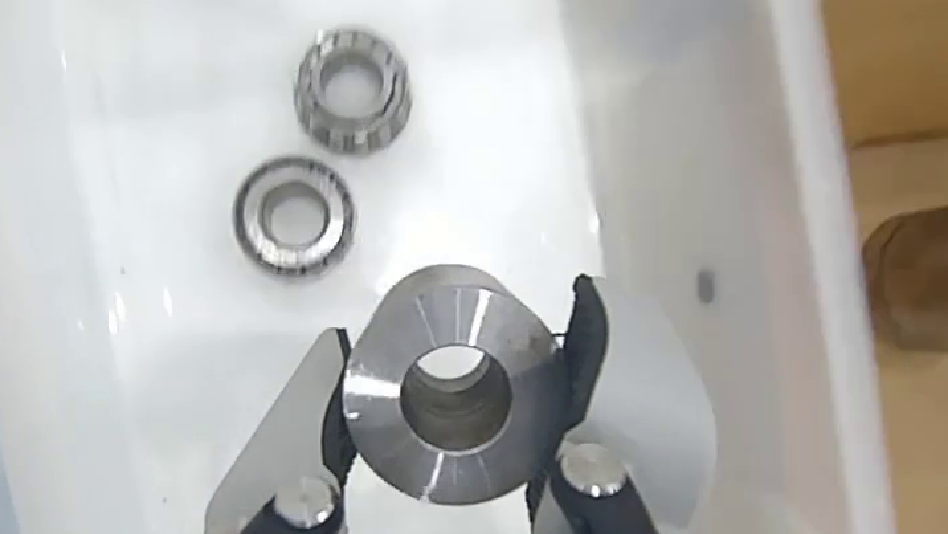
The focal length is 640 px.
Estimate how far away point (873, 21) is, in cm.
16.0
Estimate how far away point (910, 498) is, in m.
0.23
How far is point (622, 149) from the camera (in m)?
0.21
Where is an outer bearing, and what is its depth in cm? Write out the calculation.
Position in the image: (291, 176)
Edges: (233, 216), (354, 216)
Size in pixels = 354 − 233 = 121 px
Real size ≈ 3.7 cm
Distance from the camera = focal length × real size / size in pixels = 640 × 3.7 / 121 = 19.6 cm
